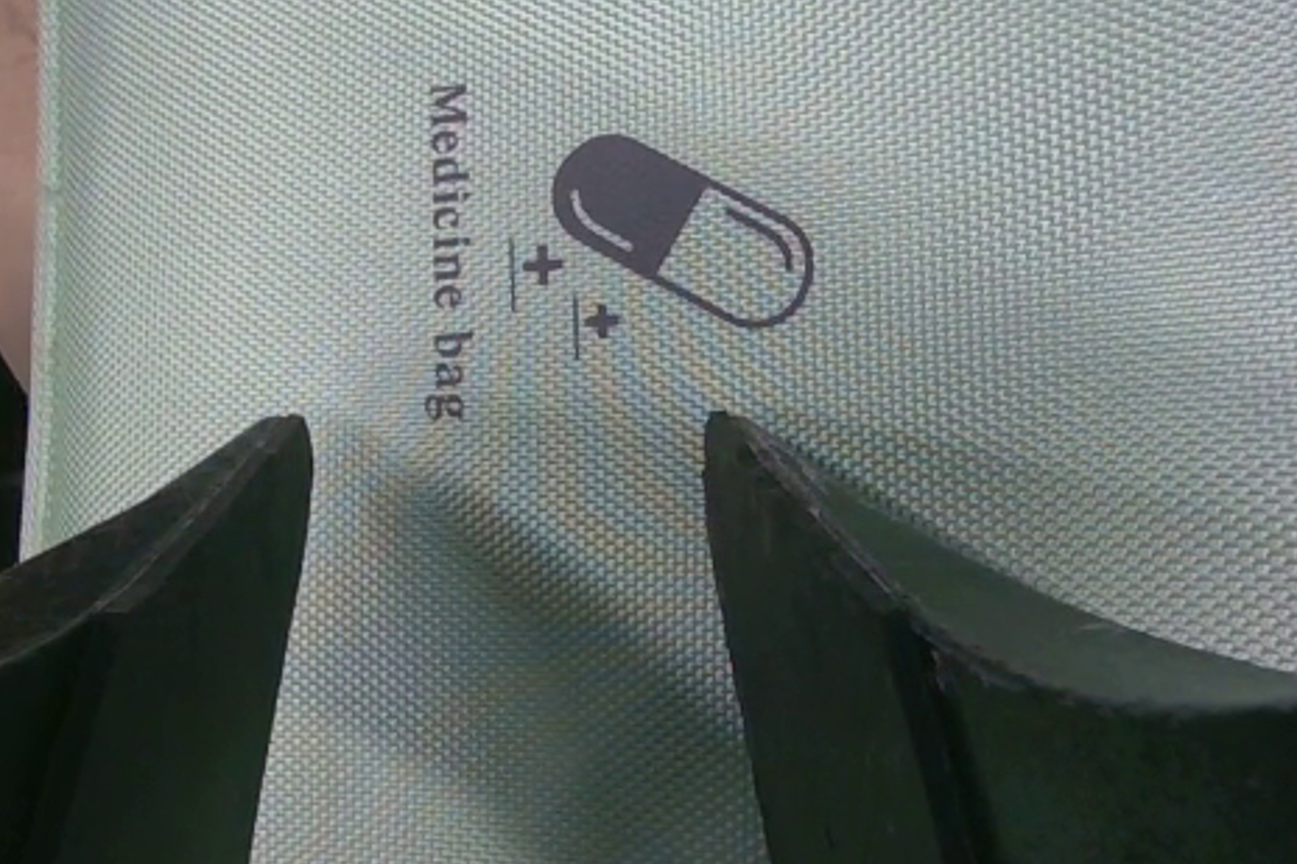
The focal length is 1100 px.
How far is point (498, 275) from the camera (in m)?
0.163
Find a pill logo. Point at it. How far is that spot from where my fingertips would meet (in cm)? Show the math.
Where the fingertips would meet: pixel (501, 440), depth: about 14.9 cm
Pill logo: pixel (635, 205), depth: about 15.7 cm
Forward = object depth - fingertip depth = 15.7 - 14.9 = 0.8 cm
Right of the fingertips: about 1.9 cm
Down from the fingertips: about -3.2 cm
Distance = sqrt(forward^2 + right^2 + down^2) = sqrt(0.8^2 + 1.9^2 + (-3.2)^2) = 3.8 cm
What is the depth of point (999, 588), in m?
0.087
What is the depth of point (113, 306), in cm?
19.2
